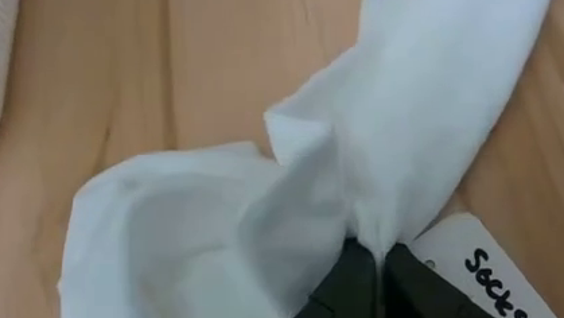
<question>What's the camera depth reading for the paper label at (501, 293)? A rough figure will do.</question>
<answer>91 millimetres</answer>
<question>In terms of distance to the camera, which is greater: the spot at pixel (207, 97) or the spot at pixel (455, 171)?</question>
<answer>the spot at pixel (207, 97)</answer>
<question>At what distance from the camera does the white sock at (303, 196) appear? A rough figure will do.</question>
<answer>108 millimetres</answer>
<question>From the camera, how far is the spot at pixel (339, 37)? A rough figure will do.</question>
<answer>123 millimetres</answer>
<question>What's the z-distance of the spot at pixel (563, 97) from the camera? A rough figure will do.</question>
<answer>101 millimetres</answer>
